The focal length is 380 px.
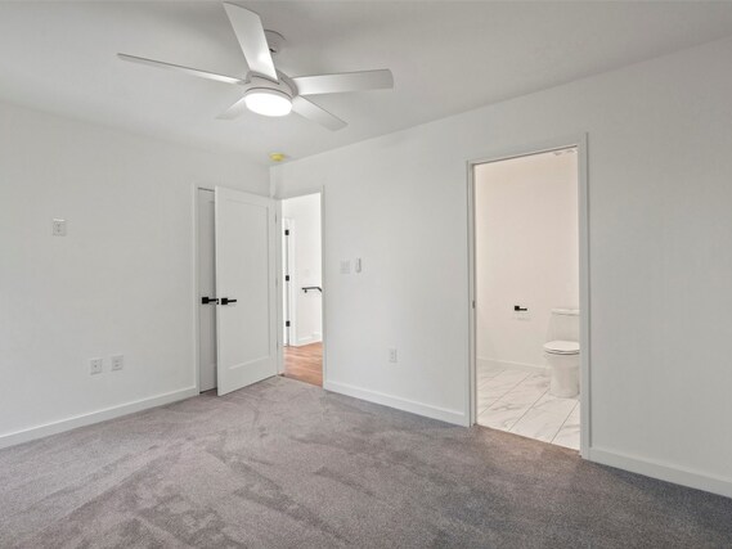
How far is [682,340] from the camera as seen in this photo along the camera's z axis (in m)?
2.06

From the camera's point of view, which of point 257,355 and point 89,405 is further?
point 257,355

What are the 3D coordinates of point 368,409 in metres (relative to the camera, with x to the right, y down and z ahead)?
(0.03, 1.18, 3.32)

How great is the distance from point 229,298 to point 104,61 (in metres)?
2.21

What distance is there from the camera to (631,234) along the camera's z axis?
7.24 feet

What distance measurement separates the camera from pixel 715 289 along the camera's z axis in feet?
6.41

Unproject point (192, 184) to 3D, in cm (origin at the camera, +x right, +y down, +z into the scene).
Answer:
(-170, -89, 381)

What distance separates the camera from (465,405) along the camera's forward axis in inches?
115

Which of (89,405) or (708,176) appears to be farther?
(89,405)

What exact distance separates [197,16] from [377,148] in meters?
1.87

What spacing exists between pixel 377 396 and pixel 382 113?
2.42 meters

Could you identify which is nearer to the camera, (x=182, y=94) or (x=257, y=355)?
(x=182, y=94)

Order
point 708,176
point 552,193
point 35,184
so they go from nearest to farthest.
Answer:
point 708,176
point 35,184
point 552,193

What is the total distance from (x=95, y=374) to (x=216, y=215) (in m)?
1.69

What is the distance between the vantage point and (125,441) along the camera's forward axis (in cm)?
281

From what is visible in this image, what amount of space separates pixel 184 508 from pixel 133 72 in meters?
2.48

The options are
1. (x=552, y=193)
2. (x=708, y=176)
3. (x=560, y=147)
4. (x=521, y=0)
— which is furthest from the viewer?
(x=552, y=193)

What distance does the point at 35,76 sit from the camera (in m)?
2.40

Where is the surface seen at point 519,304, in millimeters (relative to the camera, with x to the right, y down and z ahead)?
(1820, 351, 4417)

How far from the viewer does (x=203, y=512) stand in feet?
6.39

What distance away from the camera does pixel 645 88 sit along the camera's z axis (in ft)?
7.03

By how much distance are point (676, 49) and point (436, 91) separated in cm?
134

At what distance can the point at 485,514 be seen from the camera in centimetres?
187
